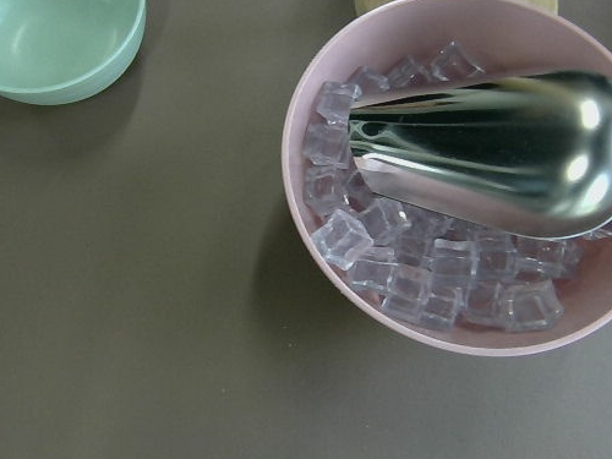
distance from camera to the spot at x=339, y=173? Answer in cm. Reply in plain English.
The z-distance from the camera to the spot at x=339, y=173 is 32.2 cm.
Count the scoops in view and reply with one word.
One
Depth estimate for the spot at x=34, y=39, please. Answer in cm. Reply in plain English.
Seen from the camera, the spot at x=34, y=39 lies at a depth of 39.7 cm.
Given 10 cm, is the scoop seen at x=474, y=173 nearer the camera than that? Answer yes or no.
No
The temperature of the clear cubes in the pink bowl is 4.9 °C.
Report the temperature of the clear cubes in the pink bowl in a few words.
4.9 °C
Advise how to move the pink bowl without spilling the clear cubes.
Keep it level and move slowly
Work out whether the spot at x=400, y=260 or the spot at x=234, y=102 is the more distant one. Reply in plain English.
Between the spot at x=400, y=260 and the spot at x=234, y=102, the greater distance from the camera belongs to the spot at x=234, y=102.
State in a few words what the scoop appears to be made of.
Shiny, polished metal
